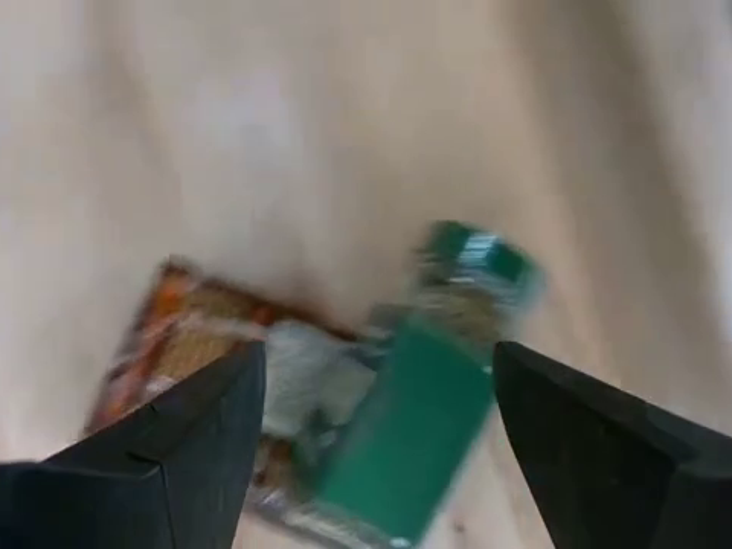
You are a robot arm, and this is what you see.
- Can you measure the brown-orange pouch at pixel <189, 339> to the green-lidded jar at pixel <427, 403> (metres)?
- 0.090m
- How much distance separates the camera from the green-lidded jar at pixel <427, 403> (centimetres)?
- 15.1cm
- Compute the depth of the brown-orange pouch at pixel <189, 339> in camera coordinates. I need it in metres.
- 0.178m
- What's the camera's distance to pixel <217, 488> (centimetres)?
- 7.3cm
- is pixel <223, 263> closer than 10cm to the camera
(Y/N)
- N
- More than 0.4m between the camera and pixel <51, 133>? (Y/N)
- N
